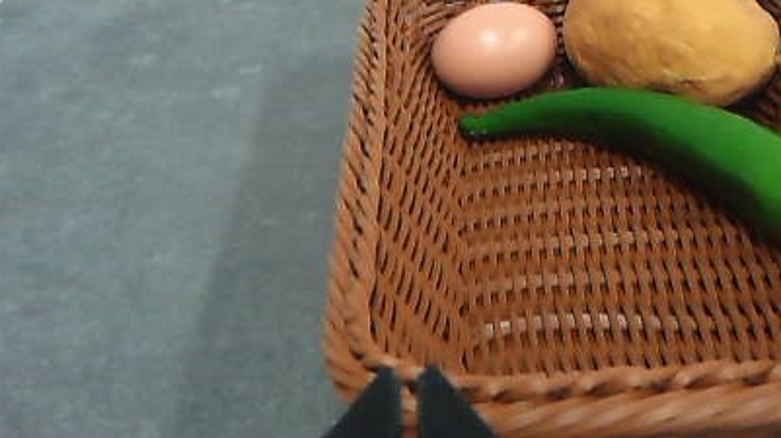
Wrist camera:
Can you tell me which is farther away, the green pepper near [688, 154] or the pale pink egg-like fruit near [493, 49]?
[A] the pale pink egg-like fruit [B] the green pepper
Answer: A
Would the pale pink egg-like fruit near [493, 49] make it through a 1 inch-wide passage?
[A] Yes [B] No
Answer: B
Is the orange-tan round fruit near [670, 30] or the brown wicker basket near [415, 279] the nearer one?
[A] the brown wicker basket [B] the orange-tan round fruit
Answer: A
